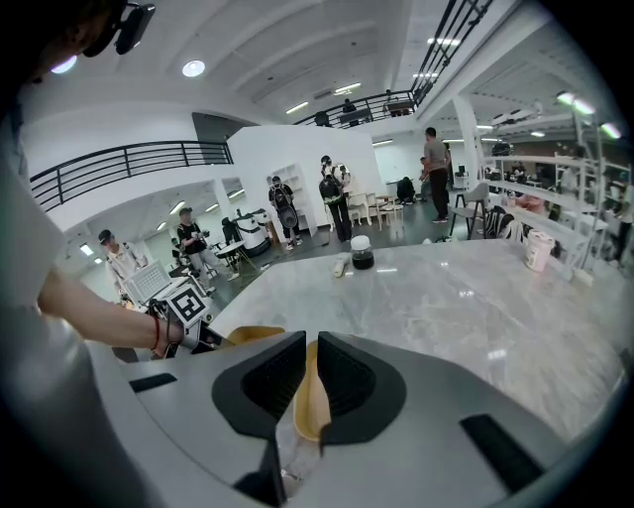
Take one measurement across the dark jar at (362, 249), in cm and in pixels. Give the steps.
True size ≈ 11.8 cm
Opposite edges: (362, 235), (362, 269)
Size in the image = 269 - 235 = 34 px
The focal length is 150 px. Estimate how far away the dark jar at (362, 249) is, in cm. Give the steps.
Depth = focal length × true size / size in the image = 150 × 11.8 / 34 = 52.1 cm
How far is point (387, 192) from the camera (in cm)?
449.1
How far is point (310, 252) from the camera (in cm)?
293.0
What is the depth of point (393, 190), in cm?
435.6
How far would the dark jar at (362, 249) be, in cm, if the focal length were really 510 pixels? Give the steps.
Depth = focal length × true size / size in the image = 510 × 11.8 / 34 = 177.0 cm
